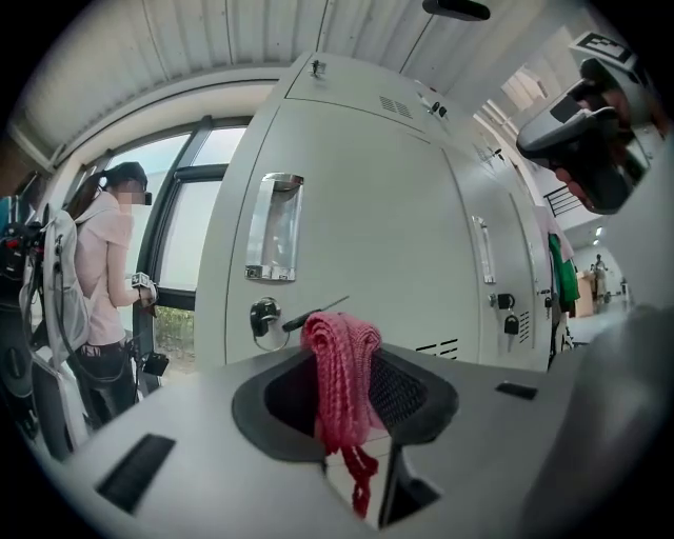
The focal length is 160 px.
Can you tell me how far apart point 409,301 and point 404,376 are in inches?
3.88

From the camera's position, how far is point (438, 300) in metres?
0.158

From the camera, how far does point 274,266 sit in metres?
0.128

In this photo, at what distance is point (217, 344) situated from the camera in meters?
0.105

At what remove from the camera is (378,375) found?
7.8cm

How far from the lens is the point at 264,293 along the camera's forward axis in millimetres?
122

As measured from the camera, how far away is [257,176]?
0.457ft

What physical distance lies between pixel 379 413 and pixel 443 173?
0.312m

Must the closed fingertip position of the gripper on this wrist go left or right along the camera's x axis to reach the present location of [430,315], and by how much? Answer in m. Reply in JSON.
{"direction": "right", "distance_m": 0.089}

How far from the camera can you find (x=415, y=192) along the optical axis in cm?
18.1

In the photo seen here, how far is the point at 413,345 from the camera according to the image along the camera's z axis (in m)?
0.142

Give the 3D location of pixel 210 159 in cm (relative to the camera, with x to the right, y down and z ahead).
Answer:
(-98.7, -82.6, 87.4)

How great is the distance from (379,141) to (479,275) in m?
0.239

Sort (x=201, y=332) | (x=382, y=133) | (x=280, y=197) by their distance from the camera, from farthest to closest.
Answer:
(x=382, y=133), (x=280, y=197), (x=201, y=332)

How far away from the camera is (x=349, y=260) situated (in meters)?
0.144

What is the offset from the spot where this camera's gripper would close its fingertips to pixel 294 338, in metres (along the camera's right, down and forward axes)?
(-0.045, 0.005, 0.010)

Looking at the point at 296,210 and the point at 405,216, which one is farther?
the point at 405,216

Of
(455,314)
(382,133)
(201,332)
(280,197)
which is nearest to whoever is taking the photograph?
(201,332)

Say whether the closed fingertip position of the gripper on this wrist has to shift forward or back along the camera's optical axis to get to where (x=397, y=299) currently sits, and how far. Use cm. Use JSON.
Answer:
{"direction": "forward", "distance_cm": 3.7}

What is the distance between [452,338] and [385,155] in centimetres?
24.7

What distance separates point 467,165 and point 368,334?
0.385 meters

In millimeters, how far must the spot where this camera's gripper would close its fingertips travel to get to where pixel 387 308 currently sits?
51

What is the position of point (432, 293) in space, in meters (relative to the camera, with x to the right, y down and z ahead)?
(0.101, 0.028, 0.158)

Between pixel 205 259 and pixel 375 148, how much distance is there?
0.772 ft

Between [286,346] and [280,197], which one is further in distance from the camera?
[280,197]

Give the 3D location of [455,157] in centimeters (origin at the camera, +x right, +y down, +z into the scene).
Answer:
(23.1, -22.0, 23.8)

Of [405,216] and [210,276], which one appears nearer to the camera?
[210,276]
